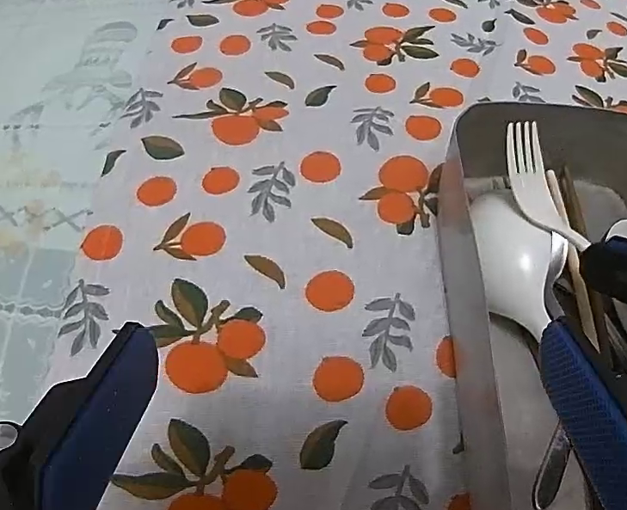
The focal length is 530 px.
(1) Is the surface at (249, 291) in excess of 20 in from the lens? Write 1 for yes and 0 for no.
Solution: 0
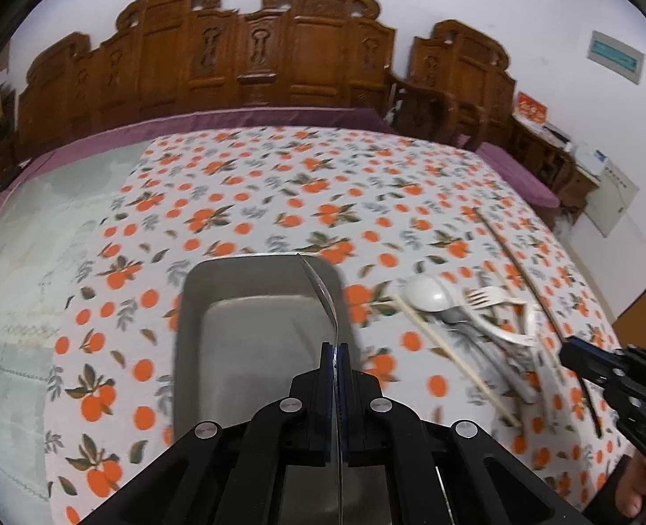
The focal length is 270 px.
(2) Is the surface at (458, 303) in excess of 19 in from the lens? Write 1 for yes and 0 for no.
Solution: 0
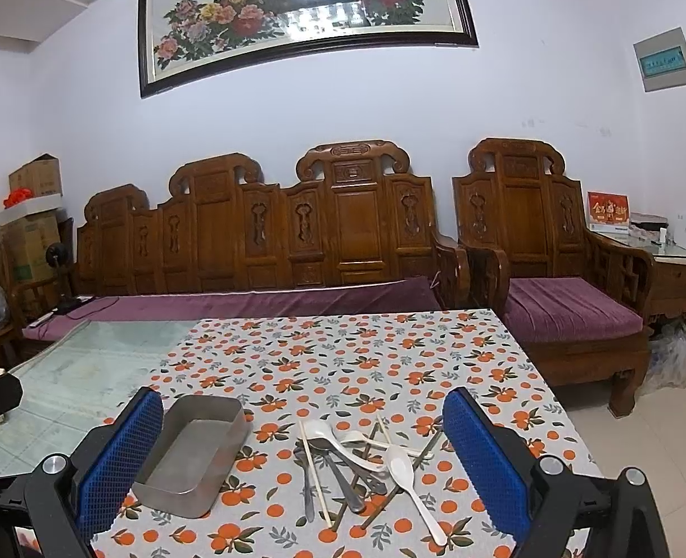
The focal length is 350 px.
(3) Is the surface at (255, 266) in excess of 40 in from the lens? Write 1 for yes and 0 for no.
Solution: 1
